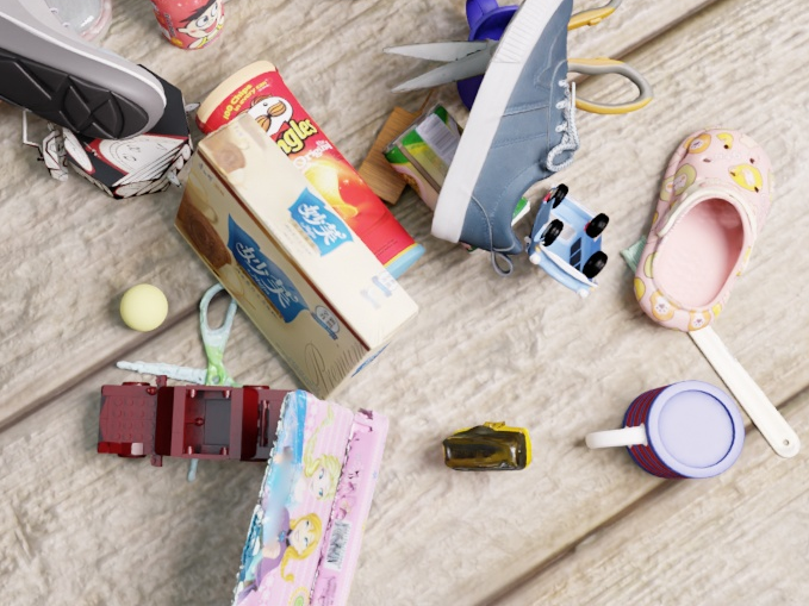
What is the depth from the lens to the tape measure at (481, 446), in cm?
88.6
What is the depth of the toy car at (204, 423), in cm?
88.5
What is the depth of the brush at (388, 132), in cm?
98.0
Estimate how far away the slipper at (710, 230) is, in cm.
91.8
